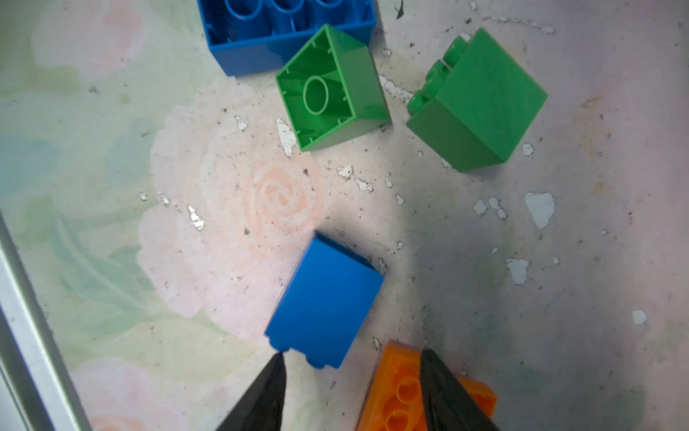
1. Starting above the green lego seen at column 477, row 103, does the gripper need to move right in the image to reach the blue lego seen at column 331, row 291?
no
2. After rotating the image 180 degrees, would the green lego seen at column 477, row 103 be shown higher than the blue lego seen at column 331, row 291?
no
3. A crop window is centered on the green lego seen at column 477, row 103. To re-center it on the blue lego seen at column 331, row 291, which way should it slide, left or right?
left
4. With y measured upward from the image's bottom edge, which of the blue lego seen at column 331, row 291 or the green lego seen at column 477, row 103 comes first when sorting by y ascending?
the blue lego
